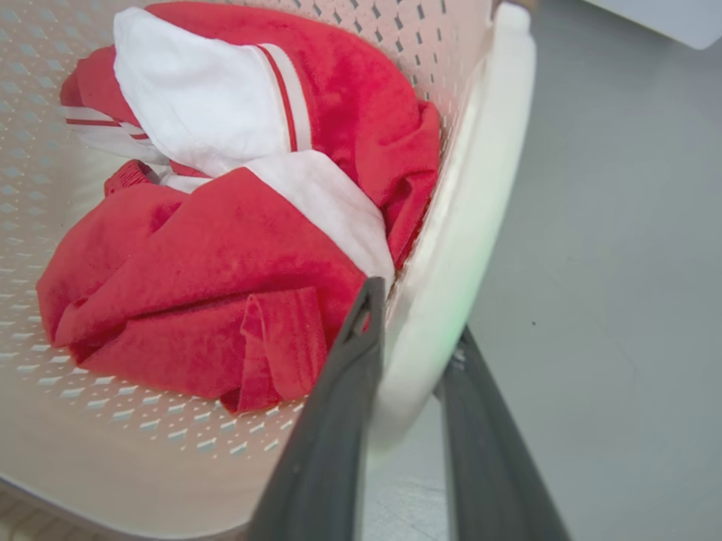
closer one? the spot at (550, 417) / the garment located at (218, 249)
The garment located at (218, 249)
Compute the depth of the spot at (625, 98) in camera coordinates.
Around 27.2 cm
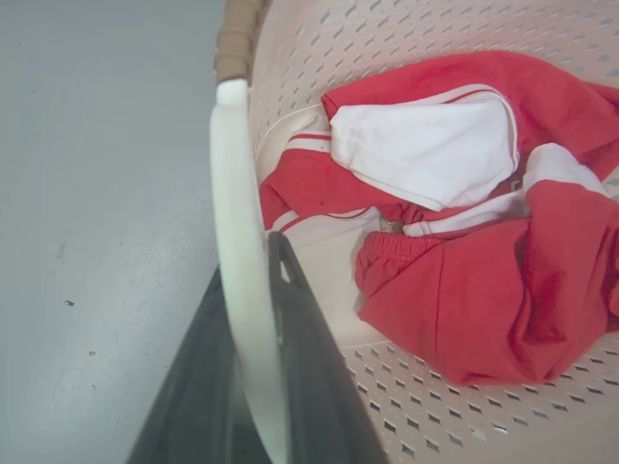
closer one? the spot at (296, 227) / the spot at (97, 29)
The spot at (296, 227)
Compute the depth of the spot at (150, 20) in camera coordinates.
Around 39.1 cm
